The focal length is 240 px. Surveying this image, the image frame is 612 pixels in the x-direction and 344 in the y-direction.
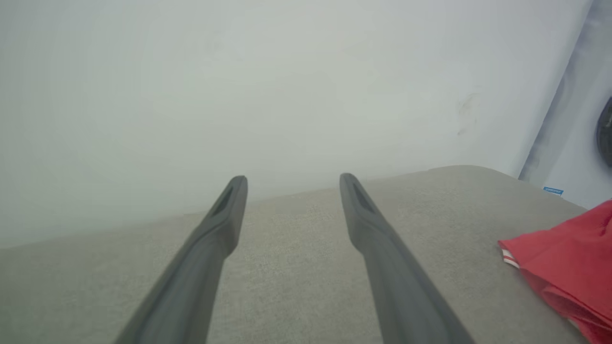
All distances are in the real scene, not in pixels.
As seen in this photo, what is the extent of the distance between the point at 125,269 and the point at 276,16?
476 mm

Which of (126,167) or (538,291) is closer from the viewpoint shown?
(538,291)

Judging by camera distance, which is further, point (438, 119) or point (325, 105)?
point (438, 119)

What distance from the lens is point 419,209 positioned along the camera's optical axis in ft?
1.26

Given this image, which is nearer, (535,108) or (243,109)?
(243,109)

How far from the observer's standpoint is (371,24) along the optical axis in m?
0.52

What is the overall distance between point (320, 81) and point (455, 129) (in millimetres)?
507

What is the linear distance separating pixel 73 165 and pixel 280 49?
455 millimetres

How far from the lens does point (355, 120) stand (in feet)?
1.96

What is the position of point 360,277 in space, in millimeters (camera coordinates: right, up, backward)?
(61, -126, -259)

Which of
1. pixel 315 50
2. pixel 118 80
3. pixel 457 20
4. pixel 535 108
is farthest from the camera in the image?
pixel 535 108

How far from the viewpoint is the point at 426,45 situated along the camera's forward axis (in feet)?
1.94

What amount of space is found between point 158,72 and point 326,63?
331 millimetres

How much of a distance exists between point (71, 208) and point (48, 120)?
18.1cm

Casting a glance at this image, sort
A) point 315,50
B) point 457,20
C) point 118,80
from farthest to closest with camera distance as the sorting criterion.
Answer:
1. point 457,20
2. point 315,50
3. point 118,80

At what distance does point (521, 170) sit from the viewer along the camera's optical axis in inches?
39.80

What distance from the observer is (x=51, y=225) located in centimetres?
45.2

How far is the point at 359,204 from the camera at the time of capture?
0.09 metres

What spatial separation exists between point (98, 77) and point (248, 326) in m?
0.46

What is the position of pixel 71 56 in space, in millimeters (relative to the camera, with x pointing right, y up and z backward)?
(-385, 177, -366)

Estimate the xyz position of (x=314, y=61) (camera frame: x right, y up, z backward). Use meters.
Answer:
(0.021, 0.221, -0.506)

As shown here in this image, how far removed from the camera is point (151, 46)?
1.312 ft

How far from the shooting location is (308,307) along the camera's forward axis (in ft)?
0.75
